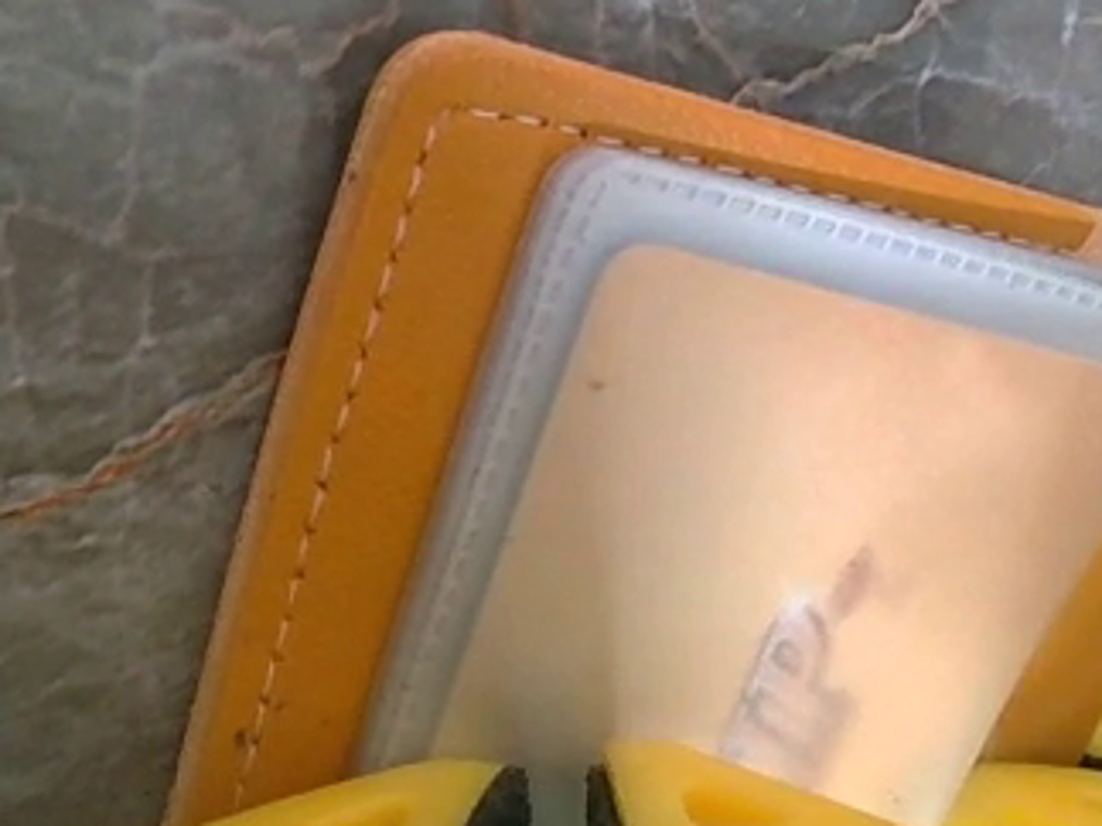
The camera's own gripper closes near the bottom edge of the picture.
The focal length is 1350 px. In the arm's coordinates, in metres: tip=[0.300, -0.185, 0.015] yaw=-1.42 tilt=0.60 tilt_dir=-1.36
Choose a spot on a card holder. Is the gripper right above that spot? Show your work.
Card holder: at (475, 117)
Where the gripper would land: (532, 803)
Offset right in the picture ~ -0.001 m
Offset up in the picture ~ 0.049 m
Picture right, in the arm's axes = (cos(yaw), sin(yaw)) = (cos(-1.42), sin(-1.42)) = (0.150, -0.989)
Picture up, in the arm's axes = (-sin(yaw), cos(yaw)) = (0.989, 0.150)
Move = offset right * picture right + offset up * picture up = -0.001 * (0.150, -0.989) + 0.049 * (0.989, 0.150) = (0.048, 0.008) m
Goal = tip + move = (0.300, -0.185) + (0.048, 0.008) = (0.348, -0.177) m
Distance to move = sqrt(0.048**2 + 0.008**2) = 0.049 m
Lined up (within 0.02 m)? 0.049 >= 0.02, so no
